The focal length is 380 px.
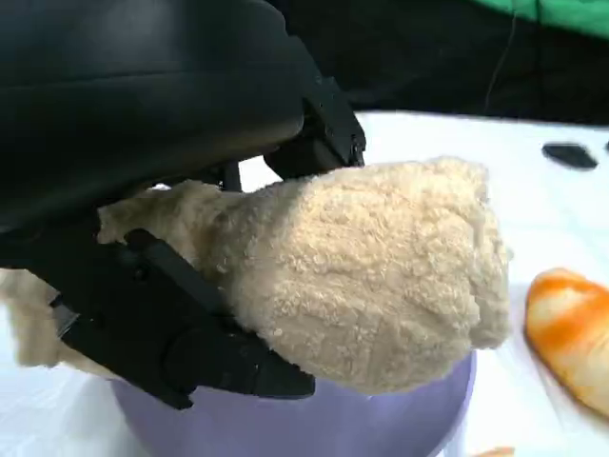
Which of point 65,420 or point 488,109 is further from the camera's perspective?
point 488,109

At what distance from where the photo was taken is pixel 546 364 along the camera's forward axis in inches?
8.51

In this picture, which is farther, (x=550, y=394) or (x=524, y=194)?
(x=524, y=194)

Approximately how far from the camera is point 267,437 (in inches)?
6.91

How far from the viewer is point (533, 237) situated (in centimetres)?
30.0

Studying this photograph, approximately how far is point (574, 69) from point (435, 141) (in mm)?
412

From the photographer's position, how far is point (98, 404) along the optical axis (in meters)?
0.19

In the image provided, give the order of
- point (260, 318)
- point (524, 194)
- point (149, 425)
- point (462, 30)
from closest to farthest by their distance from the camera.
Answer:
1. point (260, 318)
2. point (149, 425)
3. point (524, 194)
4. point (462, 30)

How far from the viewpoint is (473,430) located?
18.6 centimetres

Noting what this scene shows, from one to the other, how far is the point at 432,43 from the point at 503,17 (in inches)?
4.55

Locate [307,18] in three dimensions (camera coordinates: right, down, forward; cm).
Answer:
(-0.3, -39.9, 70.0)

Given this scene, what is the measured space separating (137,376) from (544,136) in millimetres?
493

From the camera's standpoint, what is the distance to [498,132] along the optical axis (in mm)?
438

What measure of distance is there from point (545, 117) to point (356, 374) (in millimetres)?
769

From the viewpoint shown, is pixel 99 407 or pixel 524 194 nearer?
pixel 99 407

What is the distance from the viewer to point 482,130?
441 millimetres

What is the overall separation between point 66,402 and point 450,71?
2.390ft

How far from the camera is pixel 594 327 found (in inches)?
7.57

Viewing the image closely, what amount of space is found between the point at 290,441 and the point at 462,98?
2.289 feet

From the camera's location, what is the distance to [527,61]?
638 mm

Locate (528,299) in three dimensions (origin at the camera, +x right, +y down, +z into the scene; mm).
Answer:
(139, 44, 236)

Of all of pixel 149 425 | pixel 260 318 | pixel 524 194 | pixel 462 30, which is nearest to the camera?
pixel 260 318

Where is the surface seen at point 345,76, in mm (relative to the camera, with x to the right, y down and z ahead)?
(71, -301, 732)
